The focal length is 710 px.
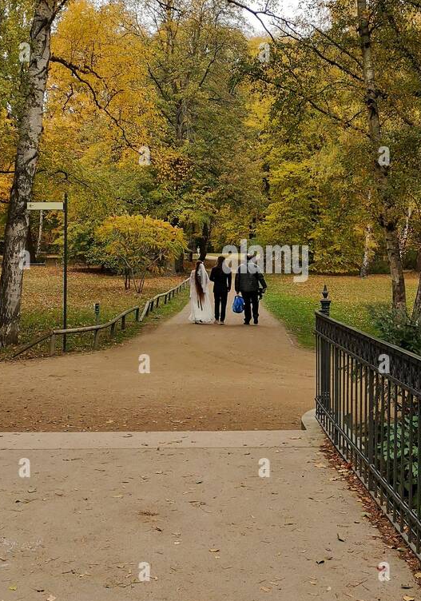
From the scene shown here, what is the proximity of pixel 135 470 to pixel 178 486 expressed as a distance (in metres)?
0.57

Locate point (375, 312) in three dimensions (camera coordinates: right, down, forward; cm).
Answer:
(154, 11, 657)

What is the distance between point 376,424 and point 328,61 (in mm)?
9934

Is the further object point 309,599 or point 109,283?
point 109,283

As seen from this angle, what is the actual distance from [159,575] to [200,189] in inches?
1290

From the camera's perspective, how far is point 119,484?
551 cm

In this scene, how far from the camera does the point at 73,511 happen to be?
194 inches

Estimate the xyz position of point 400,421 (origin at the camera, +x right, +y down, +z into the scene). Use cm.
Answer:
(134, 85, 494)

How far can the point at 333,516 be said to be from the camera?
478 cm

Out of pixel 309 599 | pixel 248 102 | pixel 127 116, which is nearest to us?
pixel 309 599

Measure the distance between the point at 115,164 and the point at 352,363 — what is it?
20999 millimetres

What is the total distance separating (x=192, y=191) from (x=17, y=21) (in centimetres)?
1308

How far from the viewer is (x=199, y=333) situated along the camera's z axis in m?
17.3

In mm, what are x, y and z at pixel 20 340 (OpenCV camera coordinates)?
(-4066, 865, 15727)

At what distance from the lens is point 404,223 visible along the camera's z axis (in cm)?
1505

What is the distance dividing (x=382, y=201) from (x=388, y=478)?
881 cm

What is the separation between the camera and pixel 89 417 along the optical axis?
28.4 ft

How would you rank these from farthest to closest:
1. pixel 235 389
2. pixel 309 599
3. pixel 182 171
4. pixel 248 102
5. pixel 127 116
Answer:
pixel 248 102, pixel 182 171, pixel 127 116, pixel 235 389, pixel 309 599

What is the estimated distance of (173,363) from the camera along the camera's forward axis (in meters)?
13.2

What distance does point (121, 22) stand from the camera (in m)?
28.8

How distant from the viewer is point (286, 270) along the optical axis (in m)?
48.9

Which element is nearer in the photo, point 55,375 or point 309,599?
point 309,599

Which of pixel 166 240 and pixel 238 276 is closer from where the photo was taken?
pixel 238 276
